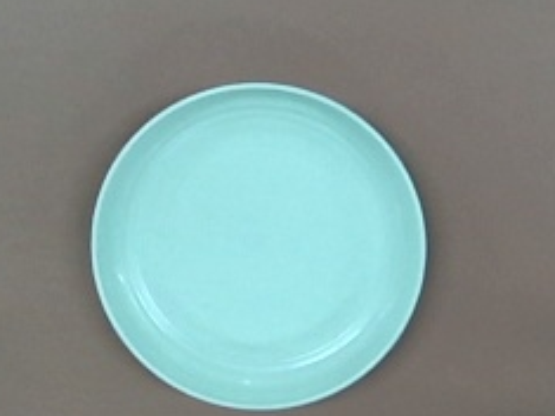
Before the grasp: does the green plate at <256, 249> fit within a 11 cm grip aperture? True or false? false
